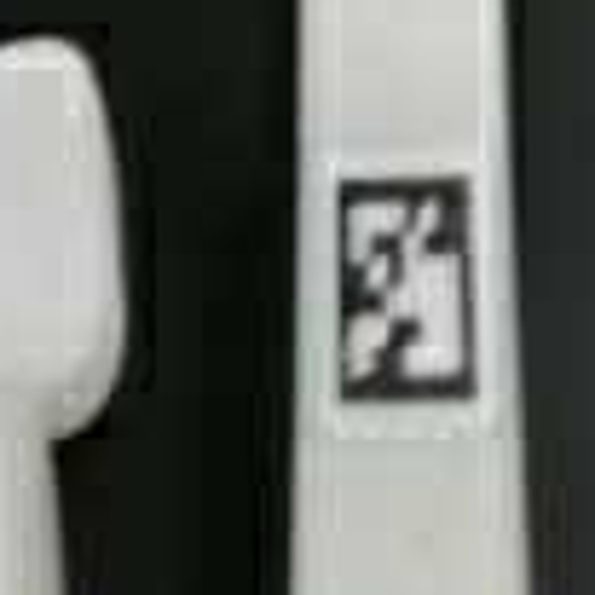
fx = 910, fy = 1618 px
[request] Distance from camera to the surface at 210,251 minus distance to the leg at 413,268: what is it? Answer in a sentence.
[reply] It's 0.035 m farther away.
[request] How far from the camera would you say the surface at 557,372 is? Tell me briefly.
[reply] Roughly 0.155 m.
[request] How far apart, point to point, are the leg at 413,268 and the surface at 557,372? Tell me briefly.
[reply] Roughly 0.040 m in a straight line.
[request] Report the depth value at the surface at 176,164. Tell me briefly.
[reply] About 0.167 m from the camera.
[request] the depth at the surface at 20,181? Answer in a sentence.
[reply] It's roughly 0.143 m from the lens.
